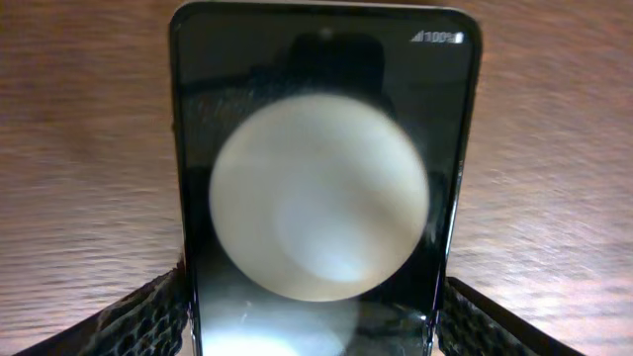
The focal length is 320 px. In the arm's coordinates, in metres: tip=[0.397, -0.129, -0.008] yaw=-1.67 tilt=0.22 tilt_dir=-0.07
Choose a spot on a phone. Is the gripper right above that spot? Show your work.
Phone: at (311, 57)
Going straight down, the gripper lands at: (313, 292)
Offset right in the picture ≈ -0.001 m
Offset up in the picture ≈ 0.065 m
Picture right, in the arm's axes = (cos(yaw), sin(yaw)) = (cos(-1.67), sin(-1.67)) = (-0.099, -0.995)
Picture up, in the arm's axes = (-sin(yaw), cos(yaw)) = (0.995, -0.099)
Move = offset right * picture right + offset up * picture up = -0.001 * (-0.099, -0.995) + 0.065 * (0.995, -0.099) = (0.065, -0.005) m
Target = tip + move = (0.397, -0.129) + (0.065, -0.005) = (0.462, -0.134) m
Distance to move = sqrt(0.065^2 + (-0.005)^2) = 0.065 m
Lined up (within 0.02 m)? 0.065 >= 0.02, so no
